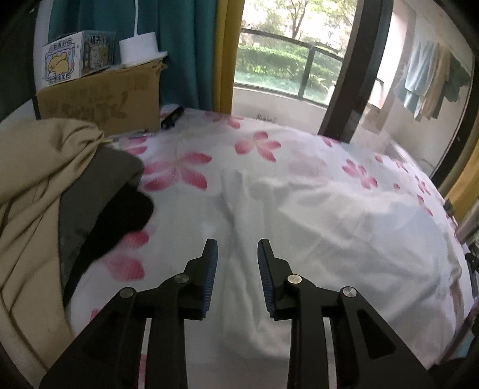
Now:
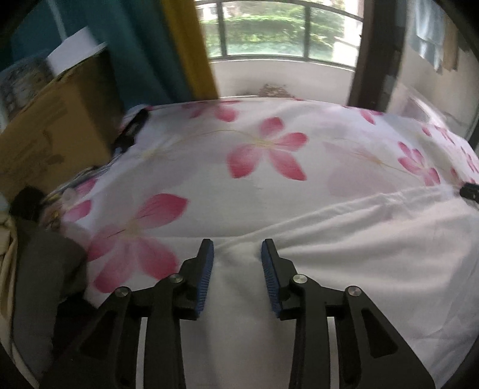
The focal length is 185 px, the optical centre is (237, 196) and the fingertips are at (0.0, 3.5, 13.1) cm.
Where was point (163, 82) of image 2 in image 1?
[198, 91]
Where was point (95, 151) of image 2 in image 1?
[151, 121]
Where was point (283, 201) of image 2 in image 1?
[263, 167]
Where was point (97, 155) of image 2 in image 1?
[151, 123]
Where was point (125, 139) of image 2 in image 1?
[169, 121]
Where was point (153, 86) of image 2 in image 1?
[191, 92]
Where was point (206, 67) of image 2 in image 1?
[230, 87]
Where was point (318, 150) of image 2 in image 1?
[287, 152]
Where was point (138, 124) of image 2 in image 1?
[177, 115]
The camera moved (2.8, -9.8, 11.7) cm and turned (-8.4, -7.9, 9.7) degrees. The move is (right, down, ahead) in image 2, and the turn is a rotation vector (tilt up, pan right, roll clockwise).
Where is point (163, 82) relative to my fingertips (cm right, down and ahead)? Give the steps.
Match in image 1: (198, 91)
Lens distortion: too large to triangulate
Estimated depth ≈ 21.4 cm
Right of the camera ≈ -10.8 cm
Down from the camera ≈ -16.4 cm
Offset = (right, down, depth) - fingertips = (-10.8, -16.4, 21.4) - (0.0, 3.5, 13.1) = (-10.8, -19.9, 8.3) cm
Would the fingertips close on that exact spot? no
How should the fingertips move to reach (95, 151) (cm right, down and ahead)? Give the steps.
Match in image 1: (151, 121)
Lens distortion: too large to triangulate
Estimated depth ≈ 16.1 cm
Right of the camera ≈ -16.4 cm
Down from the camera ≈ -5.1 cm
Offset = (right, down, depth) - fingertips = (-16.4, -5.1, 16.1) - (0.0, 3.5, 13.1) = (-16.4, -8.6, 3.0) cm
Would the fingertips close on that exact spot? no
